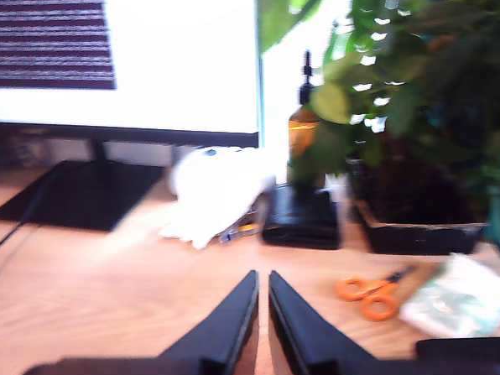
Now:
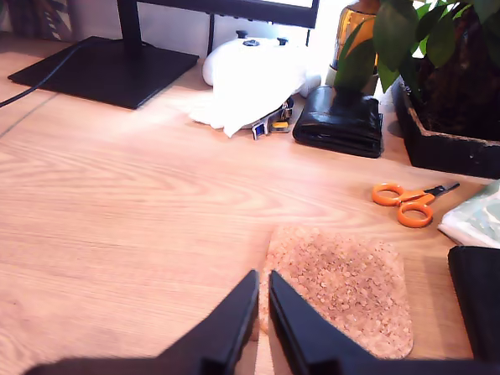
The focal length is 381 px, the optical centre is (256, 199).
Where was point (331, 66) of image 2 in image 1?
[289, 164]
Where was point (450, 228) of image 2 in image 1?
[409, 319]
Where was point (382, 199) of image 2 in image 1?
[347, 294]
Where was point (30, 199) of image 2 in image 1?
[16, 350]
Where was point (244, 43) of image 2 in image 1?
[203, 153]
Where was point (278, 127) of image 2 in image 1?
[244, 231]
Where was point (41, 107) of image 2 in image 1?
[23, 245]
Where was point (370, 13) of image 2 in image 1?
[310, 121]
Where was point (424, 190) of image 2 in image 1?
[384, 279]
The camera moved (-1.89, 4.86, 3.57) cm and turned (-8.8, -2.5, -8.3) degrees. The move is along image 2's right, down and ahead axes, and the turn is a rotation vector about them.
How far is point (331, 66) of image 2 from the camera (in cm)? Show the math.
Match in image 1: (289, 164)
Lens distortion: small
Corrected for the turn = (289, 164) rotated by (8.8, 2.5, 8.3) degrees = (316, 110)
Shift in y = 110 - 66 = 44 px
Pixels from centre = 110 - 199 = -89 px
Depth = (focal length × move down - pixels from centre × move ahead) / shift = (381 × 4.86 - (-89) × 3.57) / 44 = (1851.66 - (-317.73)) / 44 = 2169.39 / 44 = 49.3 cm
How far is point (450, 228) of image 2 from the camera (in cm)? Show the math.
Match in image 1: (409, 319)
Lens distortion: small
Corrected for the turn = (409, 319) rotated by (8.8, 2.5, 8.3) degrees = (408, 280)
Shift in y = 280 - 228 = 52 px
Pixels from centre = 280 - 199 = 81 px
Depth = (focal length × move down - pixels from centre × move ahead) / shift = (381 × 4.86 - 81 × 3.57) / 52 = (1851.66 - 289.17) / 52 = 1562.49 / 52 = 30.0 cm
